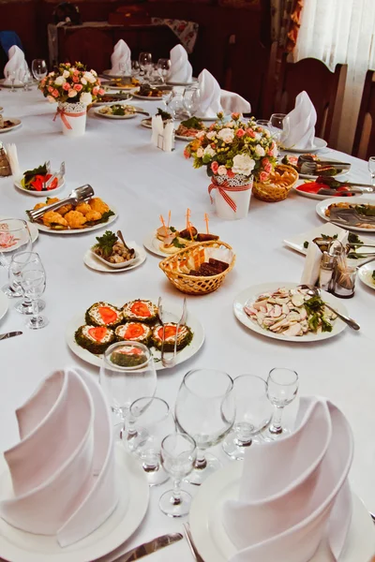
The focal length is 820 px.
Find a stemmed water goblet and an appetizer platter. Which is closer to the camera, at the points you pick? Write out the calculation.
Stemmed water goblet: pixel (205, 415), depth: about 131.0 cm
Appetizer platter: pixel (132, 329), depth: about 159.8 cm
Compare the depths: 131.0 < 159.8
Closer: stemmed water goblet
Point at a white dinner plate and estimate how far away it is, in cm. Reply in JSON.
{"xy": [171, 317], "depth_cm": 166.2}
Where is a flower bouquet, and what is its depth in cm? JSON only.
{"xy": [233, 161], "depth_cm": 202.4}
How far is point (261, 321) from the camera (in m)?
1.667
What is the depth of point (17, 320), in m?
1.683
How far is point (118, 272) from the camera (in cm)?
185.1
